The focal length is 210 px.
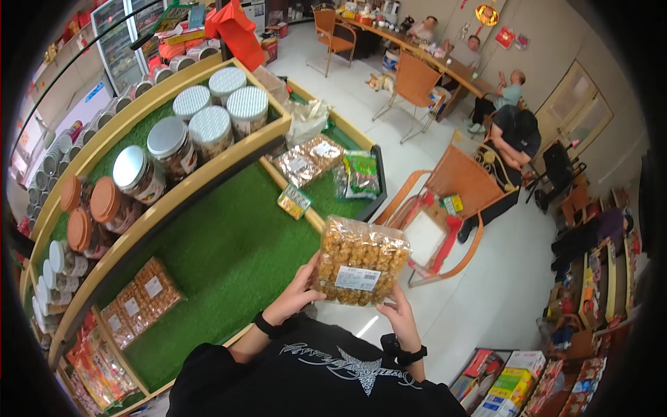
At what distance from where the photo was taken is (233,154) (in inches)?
17.20

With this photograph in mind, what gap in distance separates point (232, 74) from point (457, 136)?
3.288 feet

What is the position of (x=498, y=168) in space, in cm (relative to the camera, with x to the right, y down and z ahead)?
(84.9, -18.0, 82.3)

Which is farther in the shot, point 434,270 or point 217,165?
point 434,270

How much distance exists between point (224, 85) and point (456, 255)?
2.079m

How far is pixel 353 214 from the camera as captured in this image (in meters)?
0.977

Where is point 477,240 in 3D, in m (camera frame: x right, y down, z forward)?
(0.804, 0.198, 0.957)

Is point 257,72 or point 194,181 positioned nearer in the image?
point 194,181

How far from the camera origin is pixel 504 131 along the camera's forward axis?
4.438 feet

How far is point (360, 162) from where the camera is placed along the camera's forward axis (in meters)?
0.992

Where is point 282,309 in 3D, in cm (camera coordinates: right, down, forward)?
(-8.5, 18.6, 33.6)

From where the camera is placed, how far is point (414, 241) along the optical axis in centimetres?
114.5

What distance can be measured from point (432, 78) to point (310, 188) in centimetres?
135.0

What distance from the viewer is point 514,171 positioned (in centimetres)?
142.6

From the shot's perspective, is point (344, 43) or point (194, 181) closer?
point (194, 181)

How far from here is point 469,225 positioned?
5.270 ft

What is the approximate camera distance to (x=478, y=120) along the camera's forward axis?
2.236 m

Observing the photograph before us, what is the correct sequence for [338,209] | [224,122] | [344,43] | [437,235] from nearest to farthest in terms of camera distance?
[224,122] < [338,209] < [437,235] < [344,43]

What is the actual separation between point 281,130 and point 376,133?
1779mm

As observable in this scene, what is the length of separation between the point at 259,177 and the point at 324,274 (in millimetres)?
598

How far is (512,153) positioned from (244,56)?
2040 mm

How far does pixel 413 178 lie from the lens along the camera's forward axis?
1047 mm

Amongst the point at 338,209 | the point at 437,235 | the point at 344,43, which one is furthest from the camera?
the point at 344,43
